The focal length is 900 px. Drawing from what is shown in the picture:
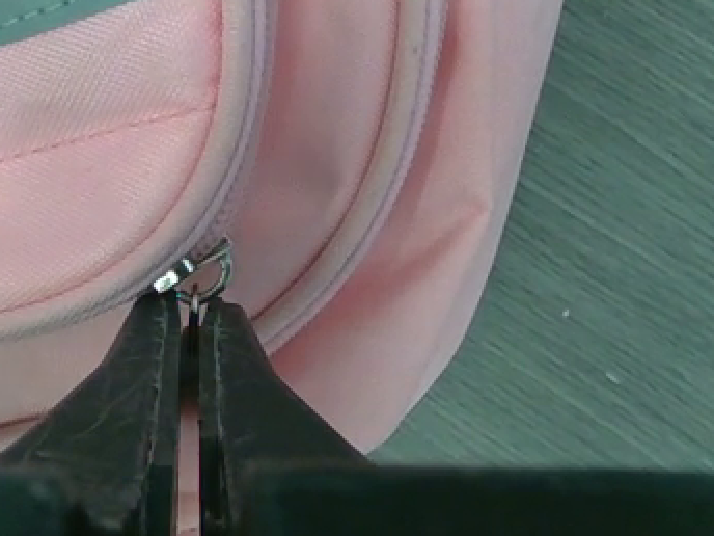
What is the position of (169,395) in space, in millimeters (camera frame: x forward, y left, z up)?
(98, 21, -14)

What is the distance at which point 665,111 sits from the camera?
0.838 ft

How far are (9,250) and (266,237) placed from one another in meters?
0.044

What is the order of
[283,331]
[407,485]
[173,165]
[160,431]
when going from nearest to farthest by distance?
[407,485] → [160,431] → [173,165] → [283,331]

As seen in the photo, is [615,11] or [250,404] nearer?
[250,404]

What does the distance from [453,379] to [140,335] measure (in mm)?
153

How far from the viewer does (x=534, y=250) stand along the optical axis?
257mm

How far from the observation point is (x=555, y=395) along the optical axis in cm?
26.1

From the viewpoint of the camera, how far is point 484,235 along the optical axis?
0.171 m

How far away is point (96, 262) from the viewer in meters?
0.139

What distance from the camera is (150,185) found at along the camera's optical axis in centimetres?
13.7

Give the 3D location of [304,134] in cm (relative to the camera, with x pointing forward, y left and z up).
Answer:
(15.1, 0.9, 2.3)

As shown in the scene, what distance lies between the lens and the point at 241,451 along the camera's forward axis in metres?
0.083

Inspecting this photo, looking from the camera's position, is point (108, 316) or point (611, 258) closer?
point (108, 316)

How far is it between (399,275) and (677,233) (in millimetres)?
116

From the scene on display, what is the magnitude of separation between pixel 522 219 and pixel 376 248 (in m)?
0.097

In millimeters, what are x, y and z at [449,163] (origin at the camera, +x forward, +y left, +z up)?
(163, -16, 19)

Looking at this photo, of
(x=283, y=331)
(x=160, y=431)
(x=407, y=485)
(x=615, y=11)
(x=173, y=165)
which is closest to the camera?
(x=407, y=485)

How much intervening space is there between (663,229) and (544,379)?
0.051 meters

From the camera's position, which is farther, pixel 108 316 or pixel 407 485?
pixel 108 316

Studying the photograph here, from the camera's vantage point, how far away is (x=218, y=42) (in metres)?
0.133

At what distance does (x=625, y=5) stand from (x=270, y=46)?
0.149 meters

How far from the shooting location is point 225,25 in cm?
13.0
